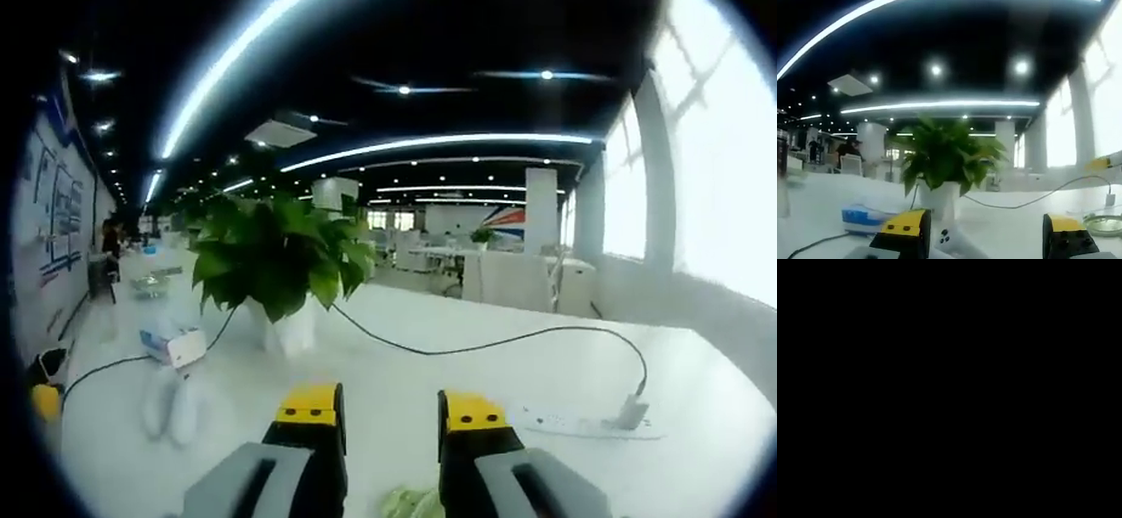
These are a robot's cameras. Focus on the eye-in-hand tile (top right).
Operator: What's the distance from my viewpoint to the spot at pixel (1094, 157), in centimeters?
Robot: 167.8
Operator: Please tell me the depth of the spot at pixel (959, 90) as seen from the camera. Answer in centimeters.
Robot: 410.6
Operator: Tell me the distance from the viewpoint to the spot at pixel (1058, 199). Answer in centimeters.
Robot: 68.9
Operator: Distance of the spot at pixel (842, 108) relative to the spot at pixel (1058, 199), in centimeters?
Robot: 597.4
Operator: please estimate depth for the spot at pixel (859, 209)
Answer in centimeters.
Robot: 28.7
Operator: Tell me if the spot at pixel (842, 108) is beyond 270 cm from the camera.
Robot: yes
